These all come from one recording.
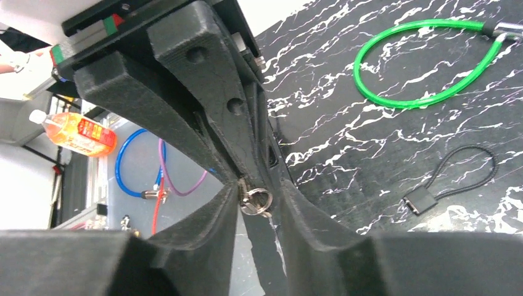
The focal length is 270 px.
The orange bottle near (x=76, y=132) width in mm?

100 millimetres

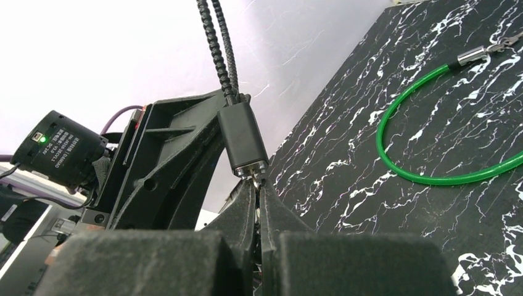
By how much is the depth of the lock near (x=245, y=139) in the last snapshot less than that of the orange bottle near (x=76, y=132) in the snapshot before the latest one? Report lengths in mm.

560 millimetres

